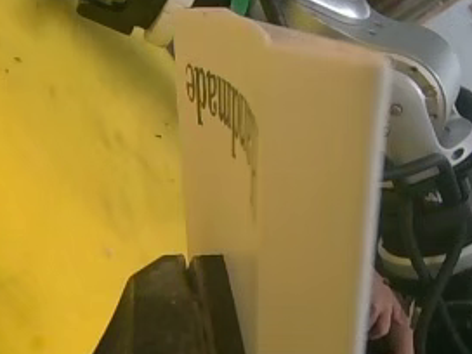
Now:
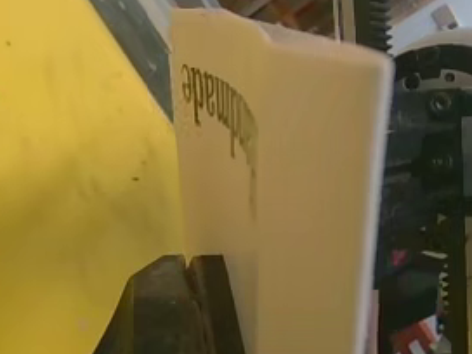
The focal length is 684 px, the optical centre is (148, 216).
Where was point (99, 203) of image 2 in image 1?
[125, 153]
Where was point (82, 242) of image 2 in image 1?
[107, 184]
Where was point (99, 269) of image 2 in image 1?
[124, 210]
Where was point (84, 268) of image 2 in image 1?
[109, 206]
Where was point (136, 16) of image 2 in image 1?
out of view
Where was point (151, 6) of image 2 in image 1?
out of view
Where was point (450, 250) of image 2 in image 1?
moved
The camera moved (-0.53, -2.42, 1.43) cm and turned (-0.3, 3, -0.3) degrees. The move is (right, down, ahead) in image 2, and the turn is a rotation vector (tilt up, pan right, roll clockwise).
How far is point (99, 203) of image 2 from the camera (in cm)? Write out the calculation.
Same point in image 1: (125, 153)
Lens distortion: small
Without the rotation = (125, 153) rotated by (0.3, -3, 0.3) degrees = (89, 149)
Parallax in y = 149 - 203 = -54 px
Pixels from centre = 149 - 216 = -67 px
Depth = (focal length × move down - pixels from centre × move ahead) / parallax = (684 × (-2.42) - (-67) × 1.43) / (-54) = (-1655.28 - (-95.81)) / (-54) = -1559.47 / (-54) = 28.9 cm
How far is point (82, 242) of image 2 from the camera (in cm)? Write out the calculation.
Same point in image 1: (107, 184)
Lens distortion: small
Without the rotation = (107, 184) rotated by (0.3, -3, 0.3) degrees = (71, 180)
Parallax in y = 180 - 242 = -62 px
Pixels from centre = 180 - 216 = -36 px
Depth = (focal length × move down - pixels from centre × move ahead) / parallax = (684 × (-2.42) - (-36) × 1.43) / (-62) = (-1655.28 - (-51.48)) / (-62) = -1603.8 / (-62) = 25.9 cm
